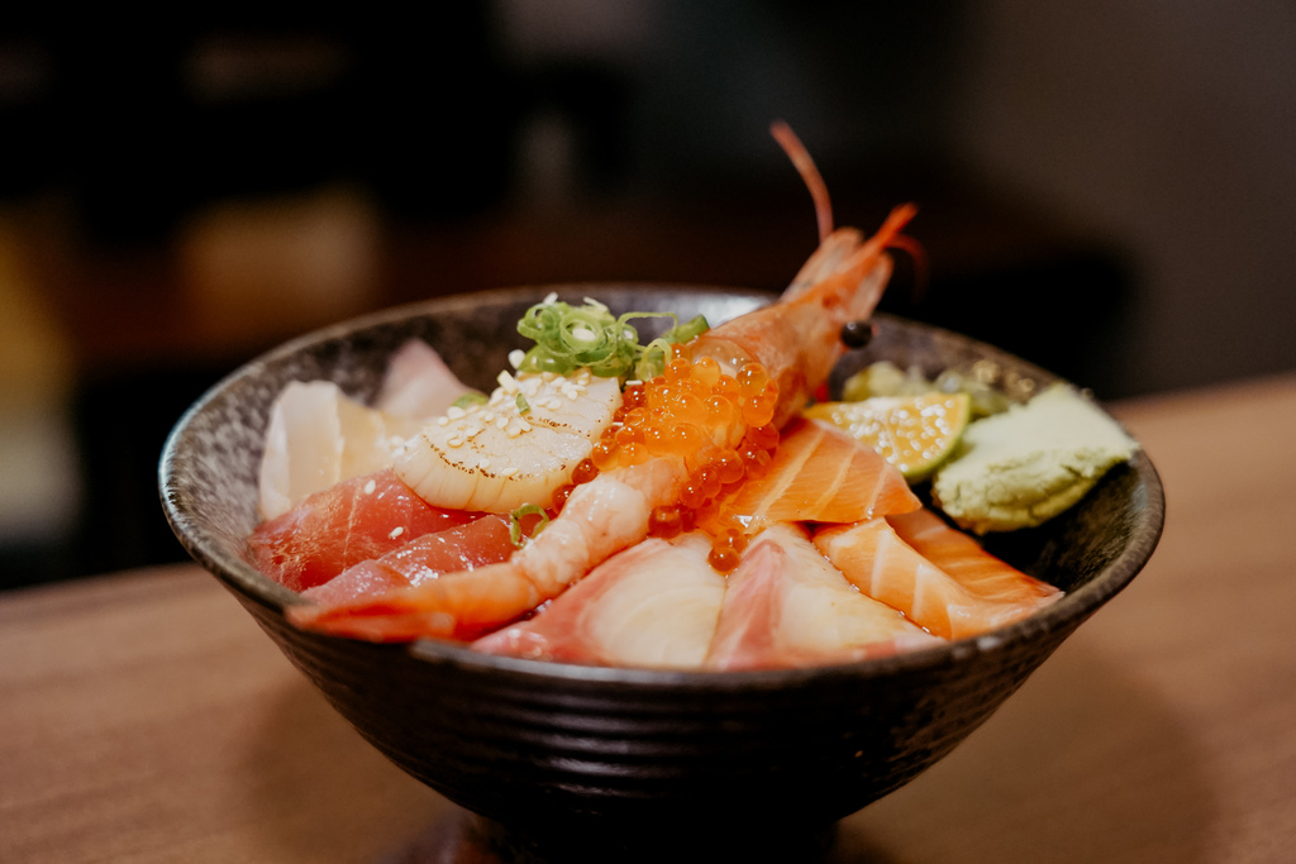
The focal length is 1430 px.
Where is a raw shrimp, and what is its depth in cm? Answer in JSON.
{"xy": [656, 480], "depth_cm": 26.6}
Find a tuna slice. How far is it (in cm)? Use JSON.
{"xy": [344, 530], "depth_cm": 27.4}
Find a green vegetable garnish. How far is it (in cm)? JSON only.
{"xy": [596, 340], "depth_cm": 29.0}
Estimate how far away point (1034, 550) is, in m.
0.295
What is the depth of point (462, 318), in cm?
34.2
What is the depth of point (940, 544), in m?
0.288
